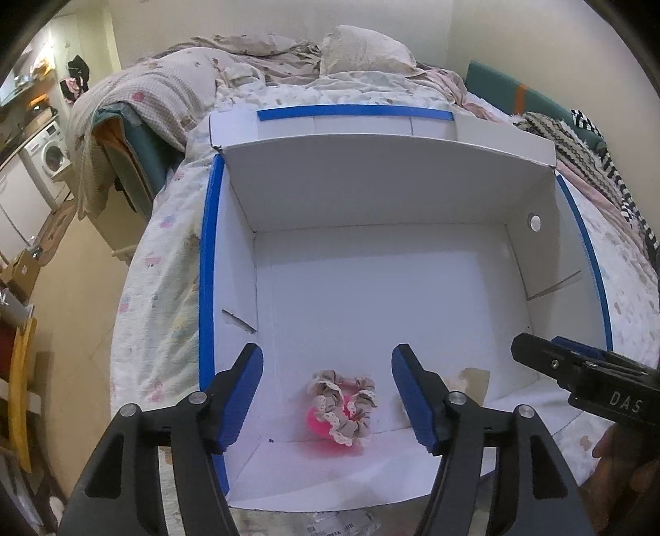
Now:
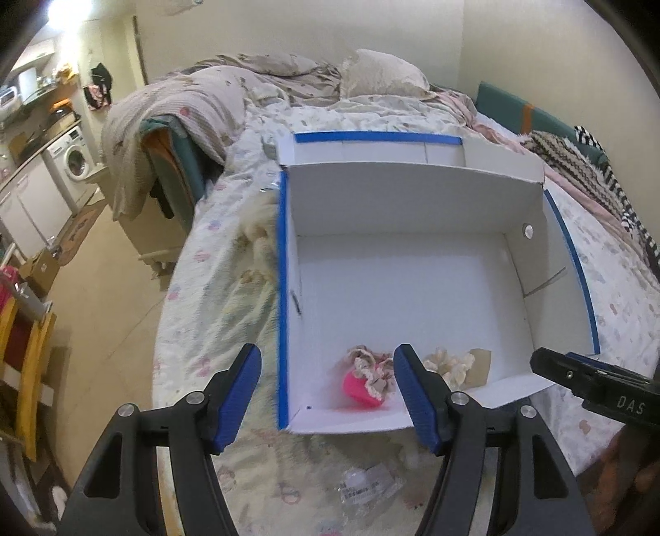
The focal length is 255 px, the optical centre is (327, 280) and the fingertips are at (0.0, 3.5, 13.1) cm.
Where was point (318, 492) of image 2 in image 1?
[285, 532]
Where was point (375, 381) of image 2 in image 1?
[342, 426]
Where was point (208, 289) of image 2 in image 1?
[157, 299]
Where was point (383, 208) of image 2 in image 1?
[357, 193]
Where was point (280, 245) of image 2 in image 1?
[205, 249]
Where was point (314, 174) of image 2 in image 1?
[260, 154]
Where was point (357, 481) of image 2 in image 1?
[326, 525]
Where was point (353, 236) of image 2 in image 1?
[322, 229]
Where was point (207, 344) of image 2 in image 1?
[157, 365]
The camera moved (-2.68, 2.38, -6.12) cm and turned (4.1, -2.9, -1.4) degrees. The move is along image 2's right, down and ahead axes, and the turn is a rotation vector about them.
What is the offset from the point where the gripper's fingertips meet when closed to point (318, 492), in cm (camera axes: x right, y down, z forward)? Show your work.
Match in image 1: (285, 532)
Lens distortion: too large to triangulate
Depth by eye ≈ 18.6 cm
Right of the camera ≈ -0.9 cm
Down from the camera ≈ 20.8 cm
From the fingertips = (right, down, depth) - fingertips = (-0.9, 20.8, 18.6) - (0.0, 3.5, 13.1) = (-0.9, 17.3, 5.5) cm
Is that point where the fingertips would close? no
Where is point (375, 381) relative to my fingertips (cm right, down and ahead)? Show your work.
Match in image 1: (342, 426)
Lens distortion: too large to triangulate
Depth by eye ≈ 21.1 cm
Right of the camera ≈ 4.3 cm
Down from the camera ≈ 9.0 cm
From the fingertips = (right, down, depth) - fingertips = (4.3, 9.0, 21.1) - (0.0, 3.5, 13.1) = (4.3, 5.5, 8.0) cm
Is that point where the fingertips would close? no
